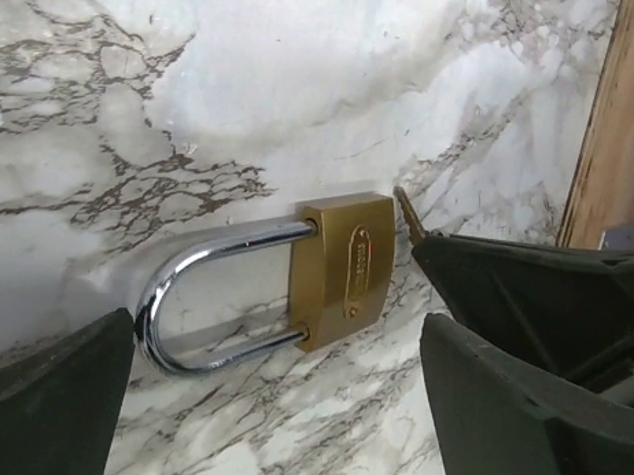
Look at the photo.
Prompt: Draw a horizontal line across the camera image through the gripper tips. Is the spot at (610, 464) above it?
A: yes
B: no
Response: B

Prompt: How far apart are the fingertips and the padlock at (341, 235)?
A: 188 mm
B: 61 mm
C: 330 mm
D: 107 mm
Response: B

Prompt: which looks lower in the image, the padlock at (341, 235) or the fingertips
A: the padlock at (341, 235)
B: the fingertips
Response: B

